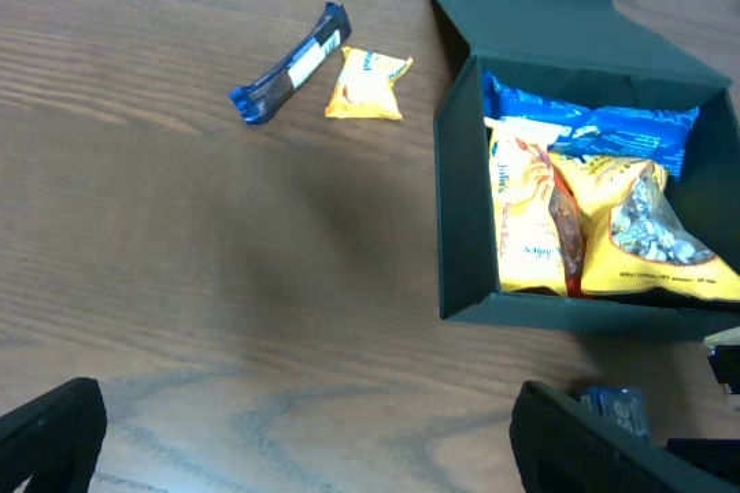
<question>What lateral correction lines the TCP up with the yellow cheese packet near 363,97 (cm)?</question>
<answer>5 cm right</answer>
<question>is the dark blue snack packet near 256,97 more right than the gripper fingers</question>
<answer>no</answer>
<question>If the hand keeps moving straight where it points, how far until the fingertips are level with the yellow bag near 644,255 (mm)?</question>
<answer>about 197 mm</answer>
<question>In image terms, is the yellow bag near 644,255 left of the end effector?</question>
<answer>no</answer>
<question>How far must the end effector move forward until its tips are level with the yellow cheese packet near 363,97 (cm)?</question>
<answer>about 31 cm</answer>
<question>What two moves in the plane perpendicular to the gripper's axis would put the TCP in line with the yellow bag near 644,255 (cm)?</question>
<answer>23 cm right, 6 cm down</answer>
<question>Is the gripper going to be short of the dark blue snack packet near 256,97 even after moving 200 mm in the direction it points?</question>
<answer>yes</answer>
